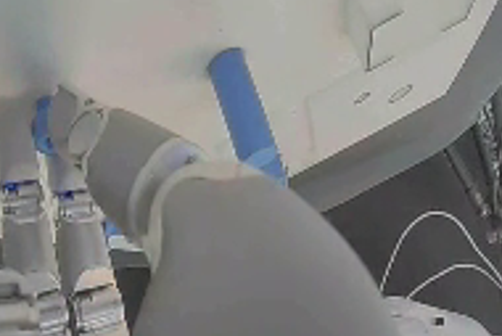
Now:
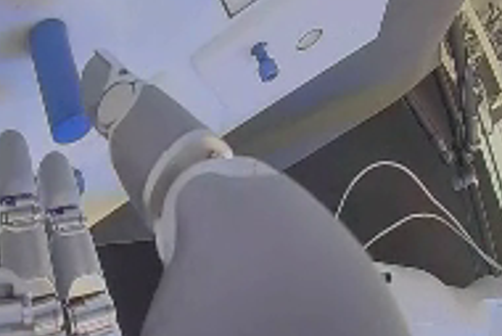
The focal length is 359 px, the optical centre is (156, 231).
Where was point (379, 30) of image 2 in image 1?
[448, 89]
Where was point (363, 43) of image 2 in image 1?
[432, 99]
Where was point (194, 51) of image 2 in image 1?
[313, 93]
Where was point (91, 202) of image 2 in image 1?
hidden
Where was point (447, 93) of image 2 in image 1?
[484, 148]
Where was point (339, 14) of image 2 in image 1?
[425, 73]
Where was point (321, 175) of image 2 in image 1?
[363, 214]
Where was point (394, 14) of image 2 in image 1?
[464, 76]
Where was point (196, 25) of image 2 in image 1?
[324, 70]
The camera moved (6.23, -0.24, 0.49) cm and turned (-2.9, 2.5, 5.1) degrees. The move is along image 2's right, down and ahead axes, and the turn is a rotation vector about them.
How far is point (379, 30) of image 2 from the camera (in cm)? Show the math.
In image 1: (448, 89)
Lens distortion: too large to triangulate
Estimated depth ~ 29.4 cm
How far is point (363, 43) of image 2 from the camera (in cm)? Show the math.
In image 1: (432, 99)
Lens distortion: too large to triangulate
Estimated depth ~ 30.7 cm
